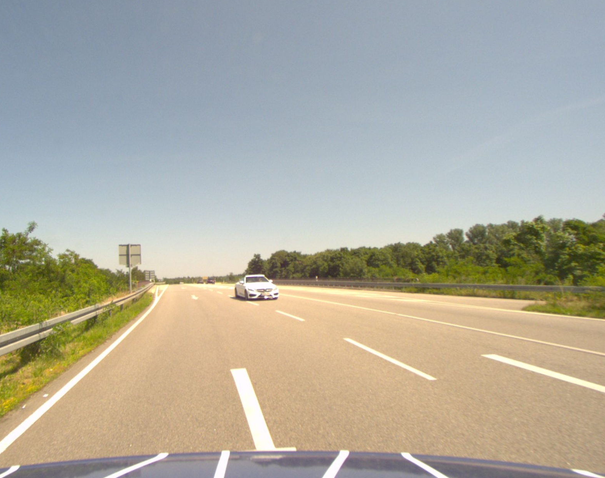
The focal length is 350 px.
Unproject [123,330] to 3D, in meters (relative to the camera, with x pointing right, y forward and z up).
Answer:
(-5.63, 9.86, -2.83)

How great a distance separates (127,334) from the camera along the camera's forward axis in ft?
30.6

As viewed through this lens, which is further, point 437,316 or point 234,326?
point 437,316

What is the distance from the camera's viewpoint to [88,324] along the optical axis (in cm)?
899

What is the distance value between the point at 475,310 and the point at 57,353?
13.8m

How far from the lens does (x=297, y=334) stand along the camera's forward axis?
362 inches

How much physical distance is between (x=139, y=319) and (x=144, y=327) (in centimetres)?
215

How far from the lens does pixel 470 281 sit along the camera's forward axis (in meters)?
27.5

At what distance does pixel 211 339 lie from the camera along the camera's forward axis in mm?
8533

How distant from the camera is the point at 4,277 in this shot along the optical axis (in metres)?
15.6

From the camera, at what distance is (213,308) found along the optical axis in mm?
15826

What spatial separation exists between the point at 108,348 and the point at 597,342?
34.5 feet

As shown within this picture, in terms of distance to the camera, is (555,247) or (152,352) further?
(555,247)

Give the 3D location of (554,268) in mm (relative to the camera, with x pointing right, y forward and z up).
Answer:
(17218, 29545, -2319)

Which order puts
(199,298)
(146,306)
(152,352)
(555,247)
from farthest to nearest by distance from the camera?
(555,247) > (199,298) > (146,306) > (152,352)

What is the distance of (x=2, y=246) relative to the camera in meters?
18.6

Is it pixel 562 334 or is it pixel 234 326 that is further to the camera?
pixel 234 326

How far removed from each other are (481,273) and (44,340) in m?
33.4

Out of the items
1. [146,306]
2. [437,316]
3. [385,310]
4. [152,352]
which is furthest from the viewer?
[146,306]

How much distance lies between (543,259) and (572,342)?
24225 mm

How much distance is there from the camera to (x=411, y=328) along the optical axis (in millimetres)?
10112

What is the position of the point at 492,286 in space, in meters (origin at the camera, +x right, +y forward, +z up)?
(10.83, 23.77, -2.97)

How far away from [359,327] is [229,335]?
3.61m
